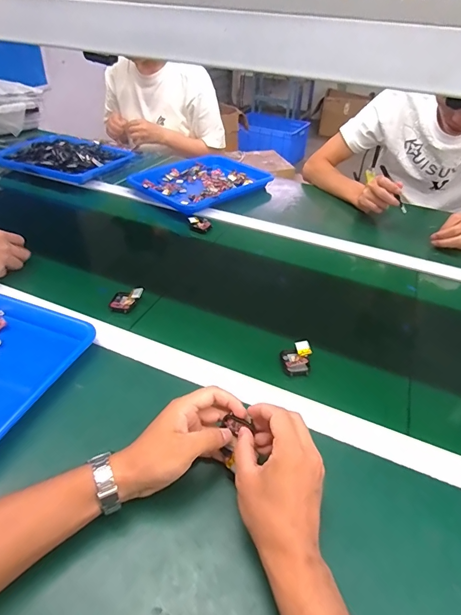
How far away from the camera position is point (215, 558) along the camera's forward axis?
359mm

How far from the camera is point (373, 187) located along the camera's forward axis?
807 millimetres

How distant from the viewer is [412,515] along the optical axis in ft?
1.261

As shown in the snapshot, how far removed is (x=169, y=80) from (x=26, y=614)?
1.245m

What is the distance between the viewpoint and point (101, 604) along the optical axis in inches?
13.07

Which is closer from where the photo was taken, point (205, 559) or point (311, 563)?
point (311, 563)

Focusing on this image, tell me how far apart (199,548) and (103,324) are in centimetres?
33.2

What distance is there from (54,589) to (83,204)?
2.797 feet

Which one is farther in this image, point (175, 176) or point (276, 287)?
point (276, 287)

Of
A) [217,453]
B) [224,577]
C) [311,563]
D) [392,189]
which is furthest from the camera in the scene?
[392,189]

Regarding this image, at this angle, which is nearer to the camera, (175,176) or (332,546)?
(332,546)

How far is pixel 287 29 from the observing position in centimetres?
27.1

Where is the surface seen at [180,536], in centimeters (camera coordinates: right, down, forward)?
(-4.7, 21.8, 37.2)

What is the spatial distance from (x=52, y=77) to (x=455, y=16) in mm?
2567

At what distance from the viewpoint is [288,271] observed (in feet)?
4.575

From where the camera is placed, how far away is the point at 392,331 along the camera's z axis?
42.78 inches

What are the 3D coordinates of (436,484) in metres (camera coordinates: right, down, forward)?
(0.222, 0.190, 0.410)

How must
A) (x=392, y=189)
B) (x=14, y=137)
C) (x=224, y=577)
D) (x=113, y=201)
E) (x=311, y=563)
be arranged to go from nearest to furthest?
(x=311, y=563), (x=224, y=577), (x=392, y=189), (x=113, y=201), (x=14, y=137)

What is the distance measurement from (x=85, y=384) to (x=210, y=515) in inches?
8.94

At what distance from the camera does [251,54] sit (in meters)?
0.290

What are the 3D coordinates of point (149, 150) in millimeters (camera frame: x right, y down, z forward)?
(-250, -488, 1161)

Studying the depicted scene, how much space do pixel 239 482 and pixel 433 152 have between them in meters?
0.919

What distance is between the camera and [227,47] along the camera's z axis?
29.5cm
